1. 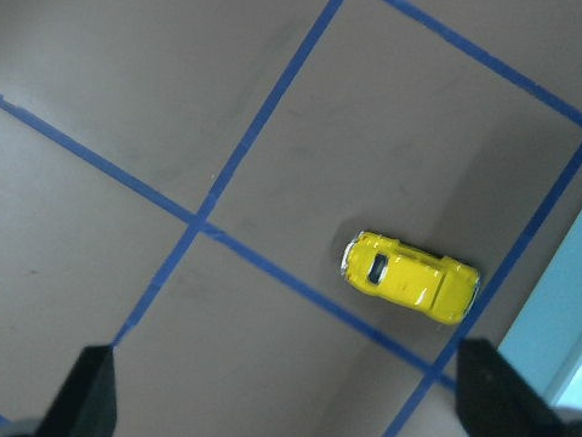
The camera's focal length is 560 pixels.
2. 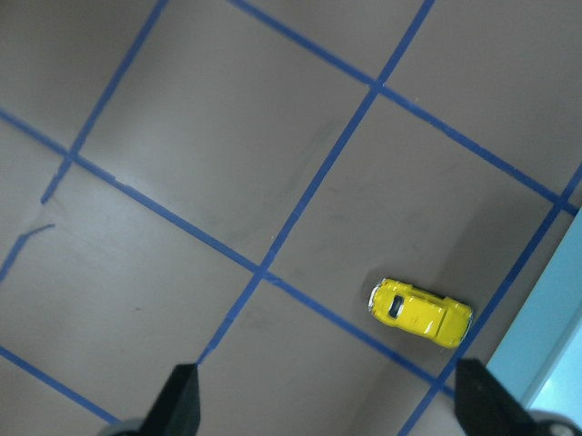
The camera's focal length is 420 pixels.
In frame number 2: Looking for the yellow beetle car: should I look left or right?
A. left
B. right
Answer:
B.
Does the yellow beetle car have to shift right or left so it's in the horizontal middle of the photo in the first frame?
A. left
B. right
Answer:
A.
